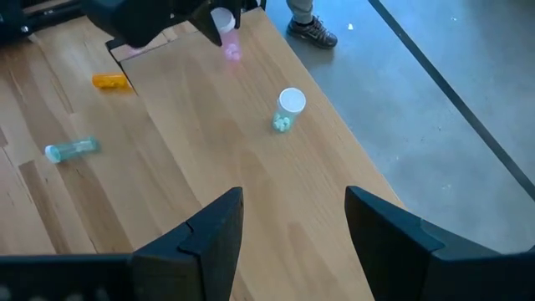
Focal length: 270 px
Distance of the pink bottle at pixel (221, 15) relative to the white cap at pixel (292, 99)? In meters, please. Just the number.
0.153
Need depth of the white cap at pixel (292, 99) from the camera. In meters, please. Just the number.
0.265
